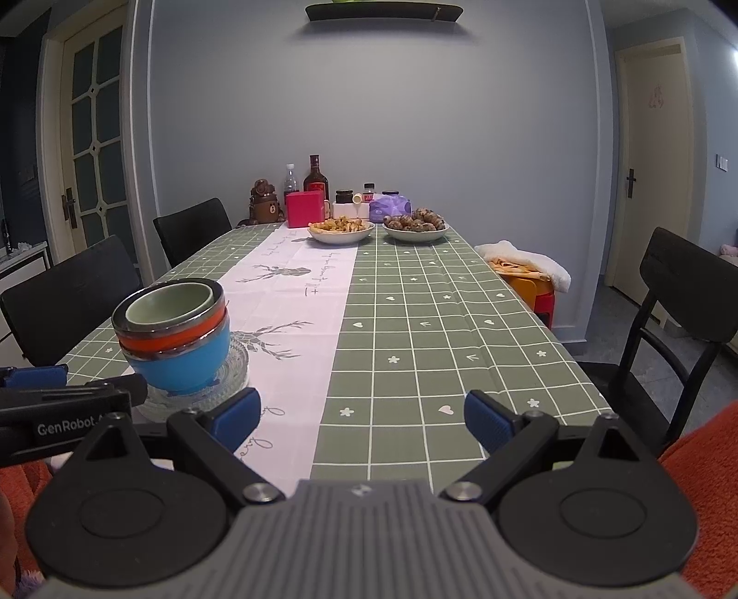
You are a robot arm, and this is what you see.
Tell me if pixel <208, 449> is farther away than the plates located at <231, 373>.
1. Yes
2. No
2
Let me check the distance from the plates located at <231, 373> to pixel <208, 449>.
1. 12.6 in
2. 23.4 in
1
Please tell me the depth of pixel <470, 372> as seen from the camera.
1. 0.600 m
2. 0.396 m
2
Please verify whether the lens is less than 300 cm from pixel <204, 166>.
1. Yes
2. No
1
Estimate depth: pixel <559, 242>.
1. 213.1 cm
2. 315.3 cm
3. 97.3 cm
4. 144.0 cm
4
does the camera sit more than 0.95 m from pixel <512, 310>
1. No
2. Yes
1
